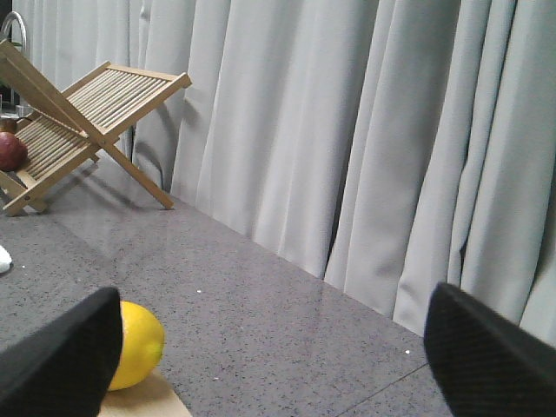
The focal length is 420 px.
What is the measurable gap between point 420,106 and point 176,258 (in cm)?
40.9

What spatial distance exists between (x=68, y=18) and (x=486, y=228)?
1363 mm

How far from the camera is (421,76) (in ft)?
1.771

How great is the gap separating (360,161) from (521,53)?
0.222m

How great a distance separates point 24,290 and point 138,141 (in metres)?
0.614

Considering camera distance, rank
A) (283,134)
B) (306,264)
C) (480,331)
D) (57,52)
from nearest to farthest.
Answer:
(480,331) → (306,264) → (283,134) → (57,52)

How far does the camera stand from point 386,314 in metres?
0.586

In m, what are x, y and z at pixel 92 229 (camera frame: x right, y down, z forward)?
(-0.310, 0.050, 0.703)

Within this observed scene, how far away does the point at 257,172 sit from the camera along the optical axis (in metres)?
0.788

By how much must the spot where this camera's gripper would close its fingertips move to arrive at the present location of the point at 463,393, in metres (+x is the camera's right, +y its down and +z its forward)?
(0.037, 0.008, -0.029)

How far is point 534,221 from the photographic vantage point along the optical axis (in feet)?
1.487

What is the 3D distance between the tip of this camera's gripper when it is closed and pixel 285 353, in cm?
36.2

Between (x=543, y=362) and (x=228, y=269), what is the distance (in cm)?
58.1

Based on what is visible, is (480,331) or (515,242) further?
(515,242)

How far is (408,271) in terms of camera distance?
1.819 ft

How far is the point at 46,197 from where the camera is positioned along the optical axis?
826mm

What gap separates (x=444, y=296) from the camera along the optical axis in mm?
104

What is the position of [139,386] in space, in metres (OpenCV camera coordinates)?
(-0.113, 0.149, 0.343)

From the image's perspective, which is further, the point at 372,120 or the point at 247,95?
the point at 247,95

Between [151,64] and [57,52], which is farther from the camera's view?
[57,52]

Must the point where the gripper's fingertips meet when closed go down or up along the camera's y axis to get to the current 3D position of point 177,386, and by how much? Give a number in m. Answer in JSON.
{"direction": "down", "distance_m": 0.133}

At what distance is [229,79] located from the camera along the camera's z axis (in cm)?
78.3

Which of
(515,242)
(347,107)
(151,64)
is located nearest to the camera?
(515,242)

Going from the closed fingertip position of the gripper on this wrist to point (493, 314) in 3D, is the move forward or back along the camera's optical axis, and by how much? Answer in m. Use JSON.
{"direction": "back", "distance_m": 0.024}

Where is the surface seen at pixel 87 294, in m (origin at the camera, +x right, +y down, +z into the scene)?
(-0.227, 0.112, 0.503)

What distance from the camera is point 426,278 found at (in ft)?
1.723

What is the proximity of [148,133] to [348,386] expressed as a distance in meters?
0.792
